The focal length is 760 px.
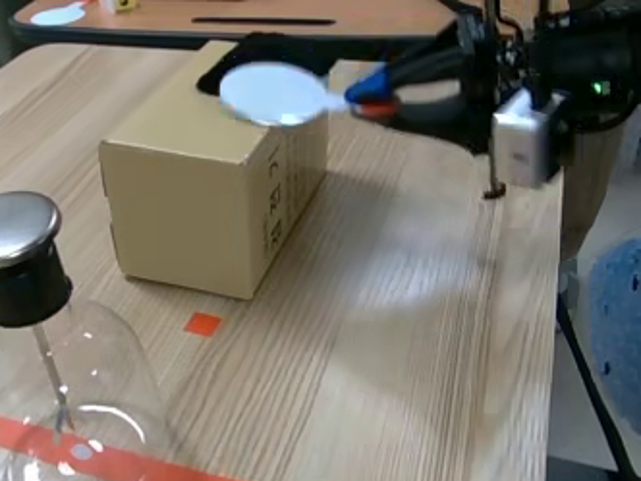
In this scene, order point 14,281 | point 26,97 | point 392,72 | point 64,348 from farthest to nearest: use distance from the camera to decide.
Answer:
point 26,97 → point 392,72 → point 64,348 → point 14,281

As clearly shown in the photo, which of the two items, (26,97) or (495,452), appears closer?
(495,452)

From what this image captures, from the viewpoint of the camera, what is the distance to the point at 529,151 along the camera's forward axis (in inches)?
15.70

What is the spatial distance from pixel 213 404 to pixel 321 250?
15.7 centimetres

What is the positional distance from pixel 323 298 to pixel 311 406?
92 millimetres

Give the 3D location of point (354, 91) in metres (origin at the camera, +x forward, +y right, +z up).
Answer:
(0.491, 0.020, 0.095)

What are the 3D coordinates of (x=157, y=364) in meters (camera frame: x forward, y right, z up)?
(0.446, -0.098, -0.074)

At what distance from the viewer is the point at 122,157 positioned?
454mm

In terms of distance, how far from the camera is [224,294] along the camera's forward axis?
19.45 inches

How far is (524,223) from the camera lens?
56.2 cm

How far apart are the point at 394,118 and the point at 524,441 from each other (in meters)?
0.209

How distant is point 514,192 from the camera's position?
1.955ft

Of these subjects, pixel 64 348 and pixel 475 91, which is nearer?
pixel 64 348

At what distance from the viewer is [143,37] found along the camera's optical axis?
0.882 metres

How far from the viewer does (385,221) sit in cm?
56.7

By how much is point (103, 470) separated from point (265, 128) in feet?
0.729

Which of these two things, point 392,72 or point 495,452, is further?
point 392,72

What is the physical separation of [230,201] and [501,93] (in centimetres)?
17.0

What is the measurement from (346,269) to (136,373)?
7.85 inches

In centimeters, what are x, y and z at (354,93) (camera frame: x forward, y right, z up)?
(49.1, 2.0, 9.4)

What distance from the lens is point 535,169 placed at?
403 millimetres

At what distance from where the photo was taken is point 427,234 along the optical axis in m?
0.553

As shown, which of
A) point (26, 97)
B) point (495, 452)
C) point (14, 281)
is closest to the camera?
point (14, 281)
